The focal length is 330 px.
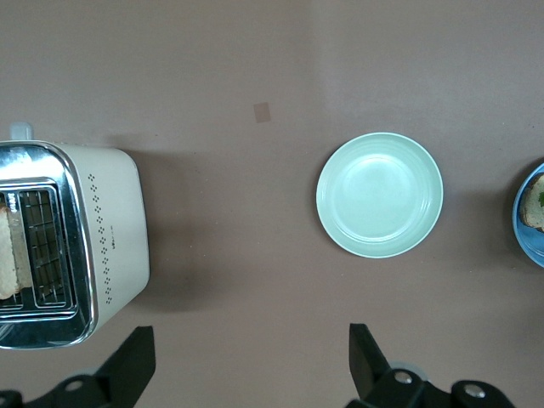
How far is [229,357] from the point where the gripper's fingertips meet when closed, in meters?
0.473

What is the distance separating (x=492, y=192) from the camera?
1.758 feet

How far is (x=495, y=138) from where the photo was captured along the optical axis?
0.524 meters

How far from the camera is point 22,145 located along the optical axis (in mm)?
360

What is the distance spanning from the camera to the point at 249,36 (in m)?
0.513

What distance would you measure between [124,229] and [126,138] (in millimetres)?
163

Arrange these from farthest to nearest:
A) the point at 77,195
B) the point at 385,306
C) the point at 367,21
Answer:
the point at 385,306
the point at 367,21
the point at 77,195

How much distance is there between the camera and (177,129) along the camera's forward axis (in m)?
0.534

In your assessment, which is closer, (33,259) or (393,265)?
(33,259)

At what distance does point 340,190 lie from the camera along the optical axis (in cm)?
53.3

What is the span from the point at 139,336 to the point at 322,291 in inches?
18.05

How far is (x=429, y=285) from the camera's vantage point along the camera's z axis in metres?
0.558

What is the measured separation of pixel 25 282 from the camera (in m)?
0.386

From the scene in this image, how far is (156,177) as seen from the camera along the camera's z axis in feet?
1.786

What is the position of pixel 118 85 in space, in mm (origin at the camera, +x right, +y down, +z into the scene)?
(-252, -197, 527)

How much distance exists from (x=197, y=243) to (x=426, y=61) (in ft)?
1.543

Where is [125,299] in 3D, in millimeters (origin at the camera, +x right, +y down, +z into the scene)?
(-215, 132, 471)

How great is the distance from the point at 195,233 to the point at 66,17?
397mm

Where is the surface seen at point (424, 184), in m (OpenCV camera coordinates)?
(0.241, -0.038, 0.527)

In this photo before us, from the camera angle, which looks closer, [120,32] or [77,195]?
[77,195]

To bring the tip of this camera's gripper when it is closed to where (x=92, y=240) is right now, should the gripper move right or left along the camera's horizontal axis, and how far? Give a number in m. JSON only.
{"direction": "left", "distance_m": 0.207}

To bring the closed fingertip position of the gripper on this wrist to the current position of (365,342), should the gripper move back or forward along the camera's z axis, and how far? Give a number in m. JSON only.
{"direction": "back", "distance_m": 0.036}

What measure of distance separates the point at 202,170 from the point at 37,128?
0.924ft

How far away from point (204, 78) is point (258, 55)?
3.68 inches

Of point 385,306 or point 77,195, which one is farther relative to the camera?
point 385,306

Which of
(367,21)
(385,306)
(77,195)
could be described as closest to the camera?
(77,195)

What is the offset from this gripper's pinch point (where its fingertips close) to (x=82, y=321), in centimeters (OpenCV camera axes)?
(-21.9, 7.4, 22.4)
